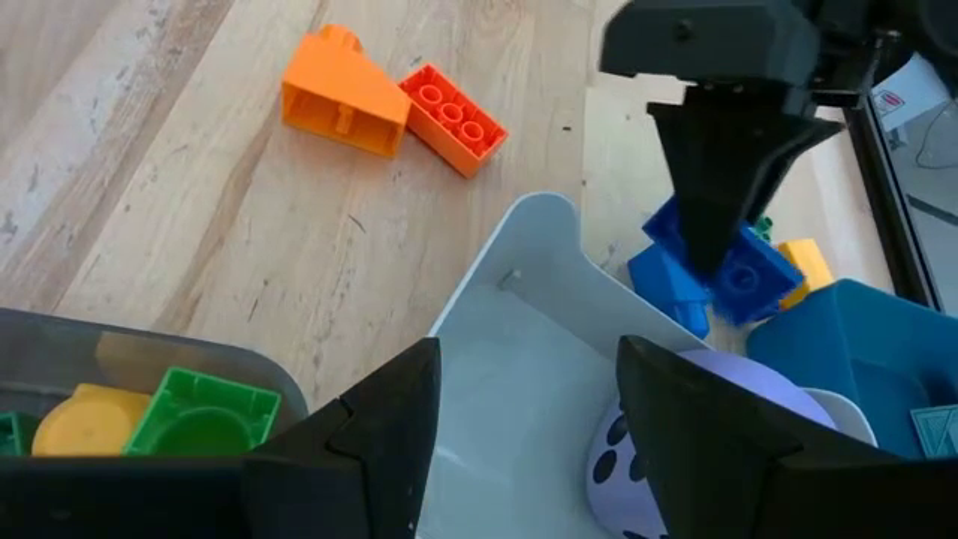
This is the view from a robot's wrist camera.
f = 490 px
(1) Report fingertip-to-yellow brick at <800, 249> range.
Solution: 12.0 in
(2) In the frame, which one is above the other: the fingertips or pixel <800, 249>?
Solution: pixel <800, 249>
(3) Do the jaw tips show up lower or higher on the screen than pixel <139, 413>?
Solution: higher
